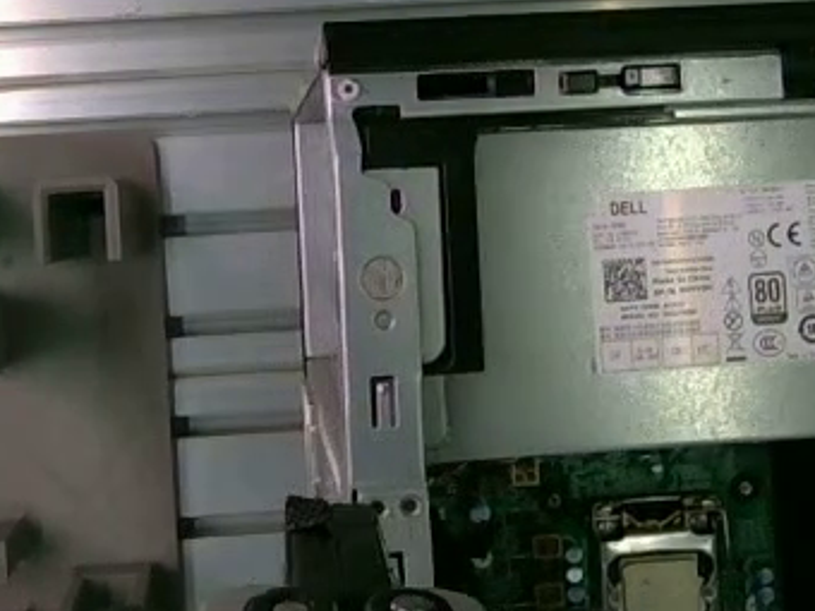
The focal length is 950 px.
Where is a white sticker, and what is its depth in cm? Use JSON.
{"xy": [710, 276], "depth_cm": 22.2}
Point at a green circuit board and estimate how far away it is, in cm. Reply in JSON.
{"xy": [518, 545], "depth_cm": 35.4}
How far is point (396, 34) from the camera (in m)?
0.211
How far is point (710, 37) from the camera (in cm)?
21.3
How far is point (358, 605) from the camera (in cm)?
12.0
